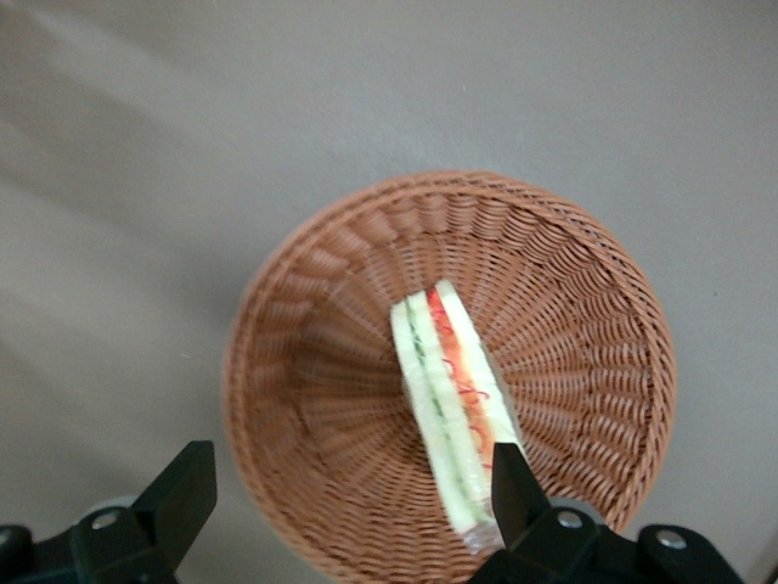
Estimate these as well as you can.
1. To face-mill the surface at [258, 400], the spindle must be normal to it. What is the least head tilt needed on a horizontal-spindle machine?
30 degrees
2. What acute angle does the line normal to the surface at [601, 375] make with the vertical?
61 degrees
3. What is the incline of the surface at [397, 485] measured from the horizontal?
3 degrees
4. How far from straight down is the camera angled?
6 degrees
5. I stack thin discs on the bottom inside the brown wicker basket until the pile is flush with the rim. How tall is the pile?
0.045 m
